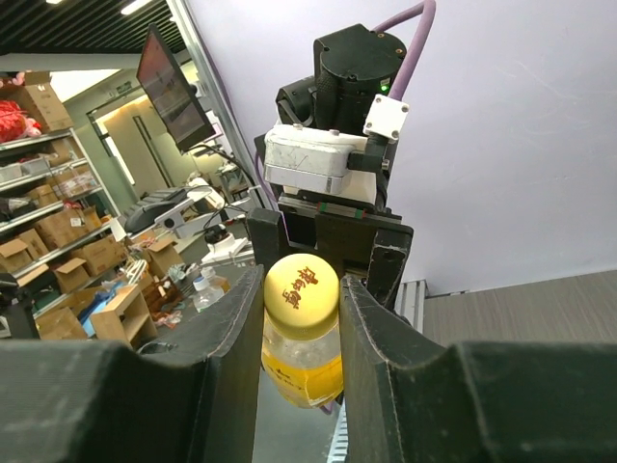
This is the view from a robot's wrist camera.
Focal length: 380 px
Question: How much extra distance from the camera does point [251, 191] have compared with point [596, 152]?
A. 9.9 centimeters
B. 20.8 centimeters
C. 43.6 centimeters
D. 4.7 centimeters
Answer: B

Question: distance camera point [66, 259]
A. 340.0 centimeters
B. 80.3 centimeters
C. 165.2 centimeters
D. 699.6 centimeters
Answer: A

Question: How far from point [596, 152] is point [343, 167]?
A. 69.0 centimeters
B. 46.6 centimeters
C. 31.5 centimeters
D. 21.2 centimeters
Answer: A

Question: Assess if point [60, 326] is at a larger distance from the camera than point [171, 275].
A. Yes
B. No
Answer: B

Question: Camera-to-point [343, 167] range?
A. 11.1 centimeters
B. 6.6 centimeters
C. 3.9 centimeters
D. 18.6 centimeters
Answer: D

